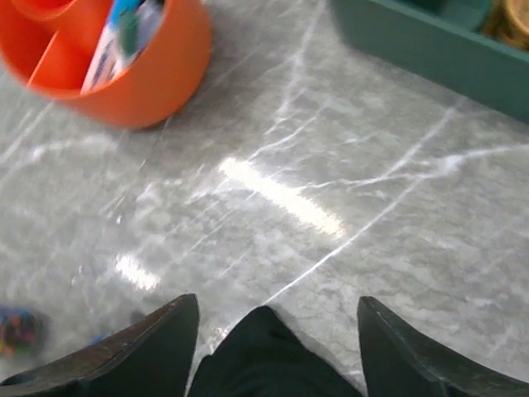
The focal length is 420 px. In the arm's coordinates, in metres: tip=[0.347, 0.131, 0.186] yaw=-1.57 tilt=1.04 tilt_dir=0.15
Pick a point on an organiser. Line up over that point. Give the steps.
Organiser: pixel (49, 48)
Where the gripper would land: (343, 310)
Offset right in the picture ~ -0.194 m
Offset up in the picture ~ 0.185 m
Picture right, in the arm's axes = (cos(yaw), sin(yaw)) = (cos(-1.57), sin(-1.57)) = (0.001, -1.000)
Picture up, in the arm's axes = (-sin(yaw), cos(yaw)) = (1.000, 0.001)
Move = offset right * picture right + offset up * picture up = -0.194 * (0.001, -1.000) + 0.185 * (1.000, 0.001) = (0.185, 0.194) m
Target = tip + move = (0.347, 0.131) + (0.185, 0.194) = (0.532, 0.325) m
Distance to move = sqrt(0.185**2 + 0.194**2) = 0.268 m
Already lined up (within 0.02 m)? 0.268 >= 0.02, so no
